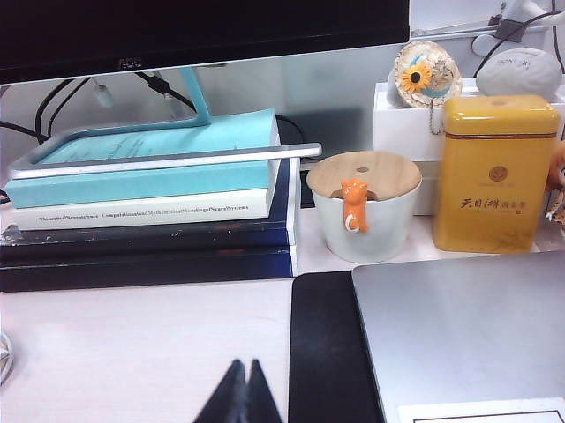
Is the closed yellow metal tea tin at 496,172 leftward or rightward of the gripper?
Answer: right
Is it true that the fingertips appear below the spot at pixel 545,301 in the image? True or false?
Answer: true
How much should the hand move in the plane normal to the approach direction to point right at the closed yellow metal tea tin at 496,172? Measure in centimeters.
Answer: 18 centimeters right; 7 centimeters down
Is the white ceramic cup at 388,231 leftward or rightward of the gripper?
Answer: right
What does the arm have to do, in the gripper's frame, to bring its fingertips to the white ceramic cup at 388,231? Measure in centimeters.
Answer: 9 centimeters right; 12 centimeters down; 23 centimeters forward
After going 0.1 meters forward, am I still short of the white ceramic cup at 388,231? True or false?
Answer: true
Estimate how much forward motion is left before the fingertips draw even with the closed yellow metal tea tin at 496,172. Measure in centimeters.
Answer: 25 centimeters
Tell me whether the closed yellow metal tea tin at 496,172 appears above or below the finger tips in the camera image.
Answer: above
